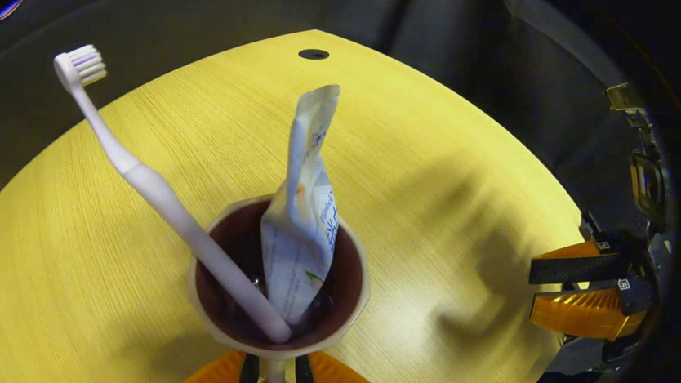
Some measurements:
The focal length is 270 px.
(1) How far does pixel (313, 51) lie from the point of view of this shot? Give it in m.
Solution: 0.448 m
(2) What's the depth of pixel (418, 377) in this frame? Give it in m.
Solution: 0.184 m
(3) What distance separates pixel (115, 247) from the camera? Give it in m.
Solution: 0.195 m
(4) How far does the camera sit from pixel (198, 353)? Give it in m.
Solution: 0.161 m
(5) Report the point-to-point distance between pixel (115, 247) and pixel (313, 51). Give it in m.
Solution: 0.495 m
